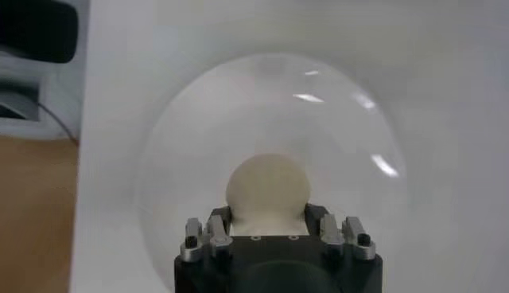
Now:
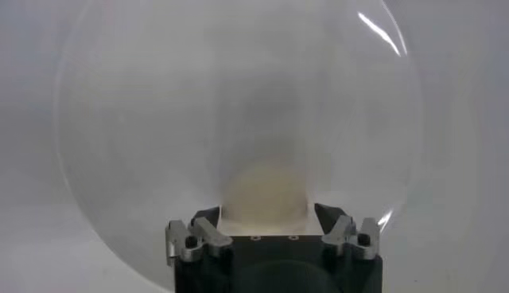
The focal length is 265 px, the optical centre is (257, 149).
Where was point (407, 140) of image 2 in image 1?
[391, 216]
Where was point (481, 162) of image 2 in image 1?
[452, 237]
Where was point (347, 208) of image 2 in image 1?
hidden
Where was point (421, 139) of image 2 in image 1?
[403, 216]
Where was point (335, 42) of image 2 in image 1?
[340, 138]
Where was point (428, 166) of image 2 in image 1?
[408, 237]
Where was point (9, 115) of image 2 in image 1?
[100, 173]
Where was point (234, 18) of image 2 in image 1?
[268, 116]
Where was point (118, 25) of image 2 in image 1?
[186, 117]
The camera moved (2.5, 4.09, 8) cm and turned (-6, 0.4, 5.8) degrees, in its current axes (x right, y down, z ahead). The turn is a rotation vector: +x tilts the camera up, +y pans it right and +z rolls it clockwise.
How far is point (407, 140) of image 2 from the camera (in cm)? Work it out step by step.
Same point in image 1: (391, 216)
Lens distortion: small
Corrected for the turn = (391, 216) rotated by (6, -0.4, -5.8) degrees = (391, 174)
Parallax in y = 174 - 140 = 34 px
Pixels from centre = 174 - 149 = 25 px
Depth = (focal length · move down - pixels from centre · move ahead) / parallax = (265 · 4.09 - 25 · 8) / 34 = (1083.85 - 200) / 34 = 883.85 / 34 = 26.0 cm
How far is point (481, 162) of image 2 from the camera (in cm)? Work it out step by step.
Same point in image 1: (452, 237)
Lens distortion: small
Corrected for the turn = (452, 237) rotated by (6, -0.4, -5.8) degrees = (451, 188)
Parallax in x = 451 - 481 = -30 px
Pixels from centre = 451 - 257 = 194 px
Depth = (focal length · move right - pixels from centre · move ahead) / parallax = (265 · 2.5 - 194 · 8) / (-30) = (662.5 - 1552) / (-30) = -889.5 / (-30) = 29.6 cm
